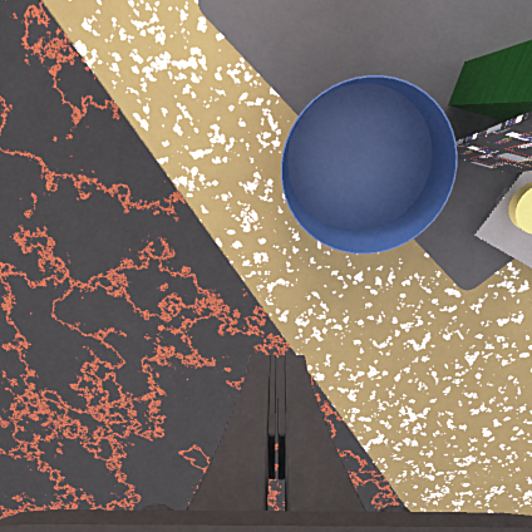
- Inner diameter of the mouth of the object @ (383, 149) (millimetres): 140 mm
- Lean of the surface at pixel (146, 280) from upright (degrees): 90 degrees
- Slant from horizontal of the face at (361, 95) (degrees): 0 degrees
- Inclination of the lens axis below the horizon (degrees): 69 degrees
